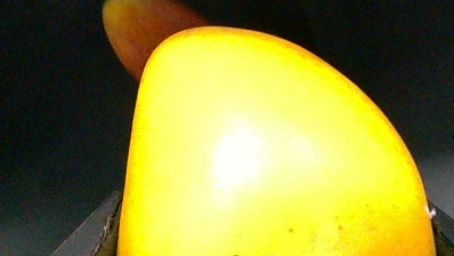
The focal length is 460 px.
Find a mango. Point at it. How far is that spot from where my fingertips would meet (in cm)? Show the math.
Where the fingertips would meet: at (264, 210), depth: about 10.0 cm
Mango: at (277, 254), depth: about 6.8 cm
Ahead = object depth - fingertip depth = 6.8 - 10.0 = -3.2 cm
Right of the fingertips: about -0.1 cm
Down from the fingertips: about -0.1 cm
Distance = sqrt(ahead^2 + right^2 + down^2) = sqrt((-3.2)^2 + (-0.1)^2 + (-0.1)^2) = 3.2 cm
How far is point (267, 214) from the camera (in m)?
0.07
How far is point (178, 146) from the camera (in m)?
0.08
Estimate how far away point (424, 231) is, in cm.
8.1
